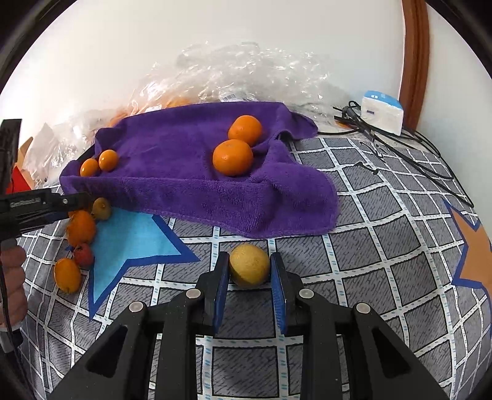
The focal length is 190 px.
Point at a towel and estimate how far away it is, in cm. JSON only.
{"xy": [191, 184], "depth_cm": 13.4}
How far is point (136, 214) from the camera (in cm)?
16.7
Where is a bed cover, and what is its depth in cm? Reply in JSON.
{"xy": [384, 246], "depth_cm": 12.3}
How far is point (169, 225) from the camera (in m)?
0.156
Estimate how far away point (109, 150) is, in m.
0.213
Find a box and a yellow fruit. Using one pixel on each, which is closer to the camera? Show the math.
Box: at (382, 112), depth ≈ 25.7 cm
Yellow fruit: at (250, 263), depth ≈ 10.3 cm
Depths: 10.3 < 25.7
Closer to the camera: yellow fruit
